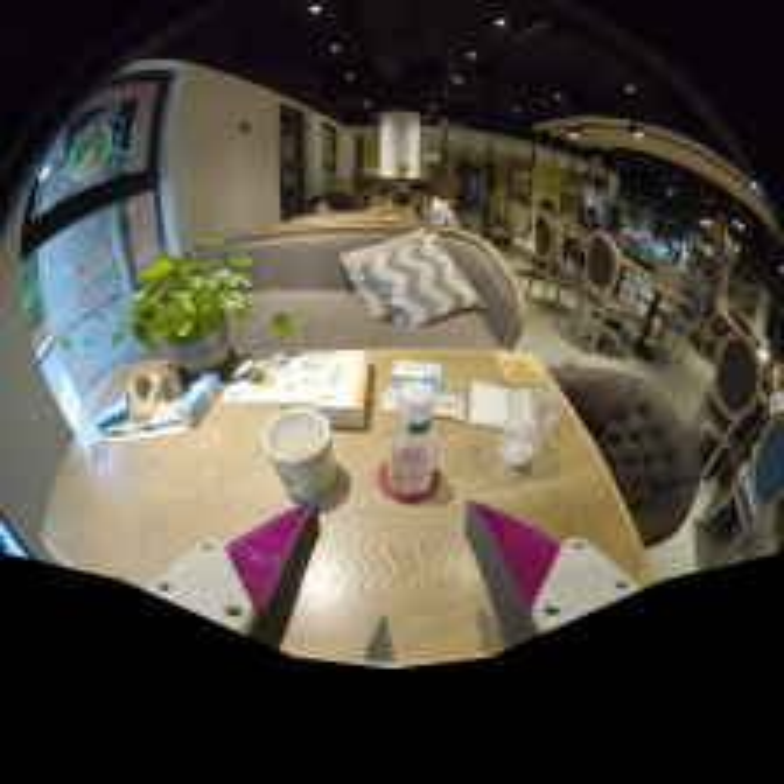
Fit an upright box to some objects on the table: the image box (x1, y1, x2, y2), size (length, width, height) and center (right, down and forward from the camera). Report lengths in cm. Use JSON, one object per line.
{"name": "clear glass cup", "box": [497, 388, 564, 469], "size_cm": [7.8, 6.4, 10.5], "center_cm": [19.8, 6.3, 42.6]}
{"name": "white ceramic mug", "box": [262, 410, 336, 500], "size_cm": [8.7, 8.6, 9.8], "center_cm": [-11.9, 8.9, 38.8]}

